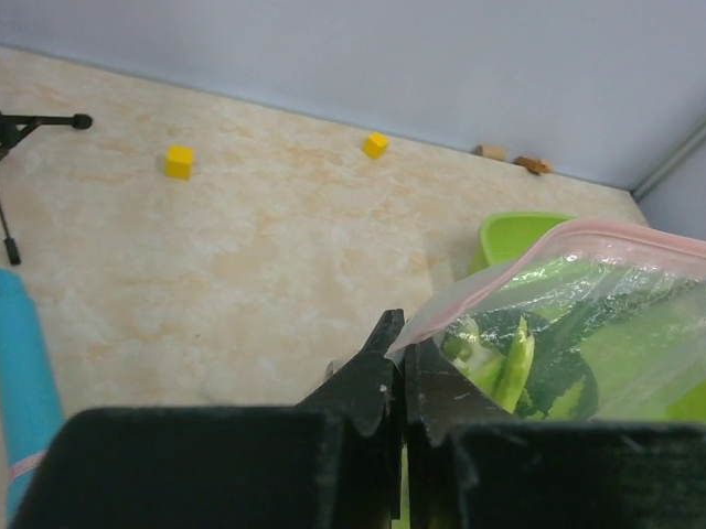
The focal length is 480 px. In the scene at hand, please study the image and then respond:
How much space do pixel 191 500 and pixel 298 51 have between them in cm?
69.6

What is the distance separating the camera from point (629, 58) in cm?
70.6

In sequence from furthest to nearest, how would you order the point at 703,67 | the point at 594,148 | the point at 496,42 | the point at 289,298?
the point at 594,148, the point at 703,67, the point at 496,42, the point at 289,298

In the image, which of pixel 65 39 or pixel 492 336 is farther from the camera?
pixel 65 39

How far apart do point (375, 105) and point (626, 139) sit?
0.490 meters

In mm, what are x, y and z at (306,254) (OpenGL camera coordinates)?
(-51, 12, -548)

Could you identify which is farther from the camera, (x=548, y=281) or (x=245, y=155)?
(x=245, y=155)

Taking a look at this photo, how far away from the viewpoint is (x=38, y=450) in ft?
1.082

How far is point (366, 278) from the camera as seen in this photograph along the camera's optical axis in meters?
0.557

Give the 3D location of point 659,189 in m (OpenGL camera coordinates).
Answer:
(0.628, 0.155, -0.914)

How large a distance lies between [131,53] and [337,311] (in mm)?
433

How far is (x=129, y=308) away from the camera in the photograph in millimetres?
446

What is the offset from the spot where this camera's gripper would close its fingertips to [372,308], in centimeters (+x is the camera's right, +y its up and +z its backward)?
(0.7, -2.9, -38.4)

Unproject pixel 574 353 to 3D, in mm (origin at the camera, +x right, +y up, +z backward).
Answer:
(78, -31, -160)

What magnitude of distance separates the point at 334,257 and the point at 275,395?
0.181 meters

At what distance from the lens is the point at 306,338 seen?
0.483 metres

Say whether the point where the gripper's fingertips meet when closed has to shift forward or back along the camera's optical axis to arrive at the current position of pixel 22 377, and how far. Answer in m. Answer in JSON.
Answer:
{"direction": "forward", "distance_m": 0.210}

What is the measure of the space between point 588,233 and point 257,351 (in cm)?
36.5

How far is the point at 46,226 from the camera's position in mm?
468

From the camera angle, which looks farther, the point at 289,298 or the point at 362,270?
the point at 362,270

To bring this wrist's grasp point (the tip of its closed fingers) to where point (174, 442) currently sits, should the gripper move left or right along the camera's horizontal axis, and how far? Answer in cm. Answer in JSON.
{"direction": "left", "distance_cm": 2.8}

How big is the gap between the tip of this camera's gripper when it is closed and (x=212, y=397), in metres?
0.318

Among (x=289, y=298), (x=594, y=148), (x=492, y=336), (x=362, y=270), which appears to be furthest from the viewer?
(x=594, y=148)

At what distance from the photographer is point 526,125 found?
0.797m

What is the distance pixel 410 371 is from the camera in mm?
98

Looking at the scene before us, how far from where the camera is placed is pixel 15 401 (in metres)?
0.347

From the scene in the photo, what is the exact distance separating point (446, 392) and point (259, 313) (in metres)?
0.413
